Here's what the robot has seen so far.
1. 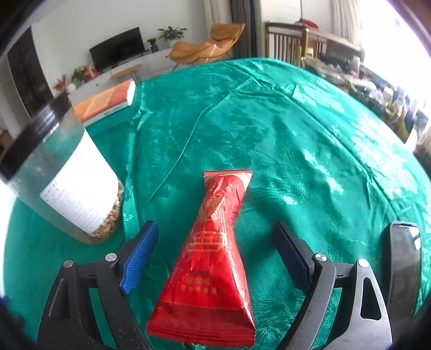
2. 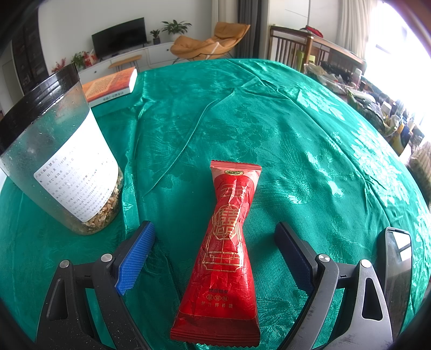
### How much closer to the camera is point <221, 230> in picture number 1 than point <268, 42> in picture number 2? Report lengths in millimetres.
1499mm

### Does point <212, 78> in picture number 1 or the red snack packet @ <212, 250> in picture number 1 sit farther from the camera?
point <212, 78> in picture number 1

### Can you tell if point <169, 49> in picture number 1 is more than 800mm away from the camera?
yes

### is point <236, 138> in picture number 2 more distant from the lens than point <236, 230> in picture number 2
yes

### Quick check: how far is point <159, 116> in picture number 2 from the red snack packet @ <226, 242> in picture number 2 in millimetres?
190mm

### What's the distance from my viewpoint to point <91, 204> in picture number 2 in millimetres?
94mm

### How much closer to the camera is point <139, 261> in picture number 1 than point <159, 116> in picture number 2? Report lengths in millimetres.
126mm

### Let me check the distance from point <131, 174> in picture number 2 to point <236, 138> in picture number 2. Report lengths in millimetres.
114mm

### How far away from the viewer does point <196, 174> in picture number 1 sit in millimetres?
161mm

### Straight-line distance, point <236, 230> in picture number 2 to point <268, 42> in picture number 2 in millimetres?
2477mm

